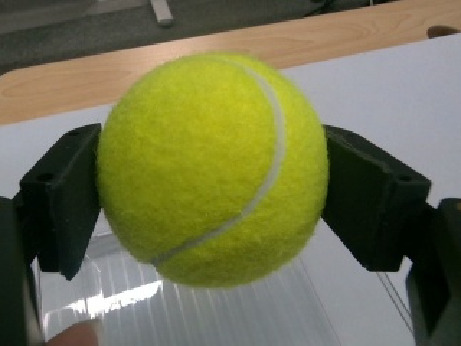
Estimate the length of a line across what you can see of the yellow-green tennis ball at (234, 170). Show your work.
Physical size ~ 6.7 cm
Edge pixels: (98, 170), (327, 170)
Apparent size = 327 - 98 = 229 px
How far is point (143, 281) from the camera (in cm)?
21.2
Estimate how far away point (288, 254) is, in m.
0.087
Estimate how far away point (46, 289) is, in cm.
20.5
